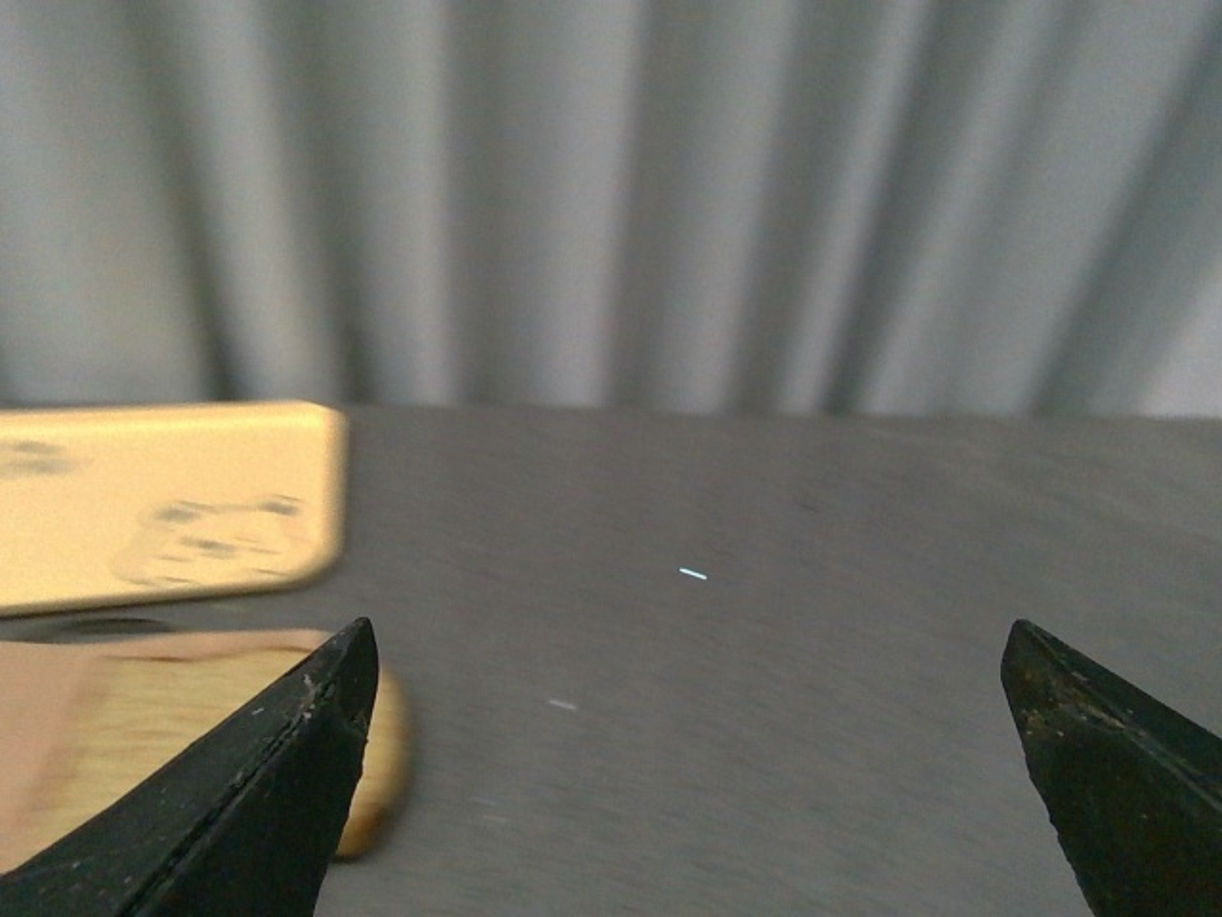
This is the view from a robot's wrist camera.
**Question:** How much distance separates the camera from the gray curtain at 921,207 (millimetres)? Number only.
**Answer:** 657

